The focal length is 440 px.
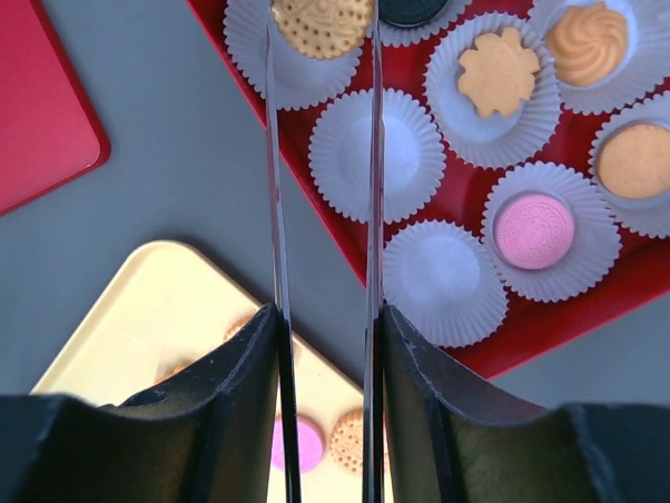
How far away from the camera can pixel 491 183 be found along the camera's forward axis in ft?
0.83

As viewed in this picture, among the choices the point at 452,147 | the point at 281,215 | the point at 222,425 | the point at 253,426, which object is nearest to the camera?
the point at 222,425

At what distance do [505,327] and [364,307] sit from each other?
8.7 centimetres

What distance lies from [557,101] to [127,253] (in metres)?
0.28

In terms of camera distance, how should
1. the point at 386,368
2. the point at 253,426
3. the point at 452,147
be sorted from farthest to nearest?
1. the point at 452,147
2. the point at 386,368
3. the point at 253,426

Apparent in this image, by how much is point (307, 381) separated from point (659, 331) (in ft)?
0.74

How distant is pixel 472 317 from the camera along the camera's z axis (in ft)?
0.83

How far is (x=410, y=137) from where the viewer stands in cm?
24.0

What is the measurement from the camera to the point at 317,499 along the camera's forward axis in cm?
31.7

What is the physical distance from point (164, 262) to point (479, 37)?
23.5 centimetres

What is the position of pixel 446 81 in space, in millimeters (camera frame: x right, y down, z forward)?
(61, -92, 235)

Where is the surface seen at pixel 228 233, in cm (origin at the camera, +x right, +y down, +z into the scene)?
(-7.0, -1.2, 28.8)

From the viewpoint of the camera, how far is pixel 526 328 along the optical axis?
239 mm

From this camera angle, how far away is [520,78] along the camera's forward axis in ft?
0.73

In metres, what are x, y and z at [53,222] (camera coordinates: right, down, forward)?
(-0.195, -0.020, 0.303)

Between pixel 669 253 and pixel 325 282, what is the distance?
193 mm

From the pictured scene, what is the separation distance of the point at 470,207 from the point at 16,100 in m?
0.30

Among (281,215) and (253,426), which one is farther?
(281,215)

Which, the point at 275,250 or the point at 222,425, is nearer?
the point at 222,425

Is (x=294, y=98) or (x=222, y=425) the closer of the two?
(x=222, y=425)

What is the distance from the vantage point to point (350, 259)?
222 mm

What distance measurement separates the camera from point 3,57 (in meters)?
0.28

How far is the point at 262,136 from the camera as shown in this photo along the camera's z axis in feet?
0.89
